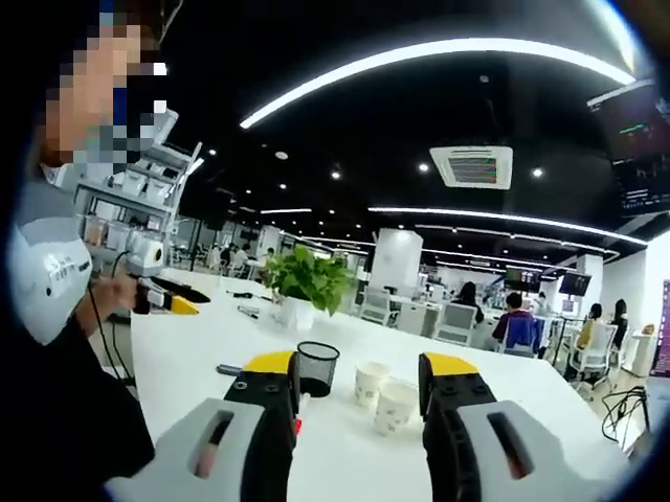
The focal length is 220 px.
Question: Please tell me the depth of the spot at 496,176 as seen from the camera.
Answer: ~86.4 inches

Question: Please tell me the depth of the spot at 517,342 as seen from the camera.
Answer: ~67.0 inches

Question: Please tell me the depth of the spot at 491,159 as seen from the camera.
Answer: ~76.5 inches

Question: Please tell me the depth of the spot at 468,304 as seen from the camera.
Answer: ~100.0 inches

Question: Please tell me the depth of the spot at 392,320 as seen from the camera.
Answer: ~138.3 inches

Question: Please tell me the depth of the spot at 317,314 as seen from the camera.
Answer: ~48.9 inches

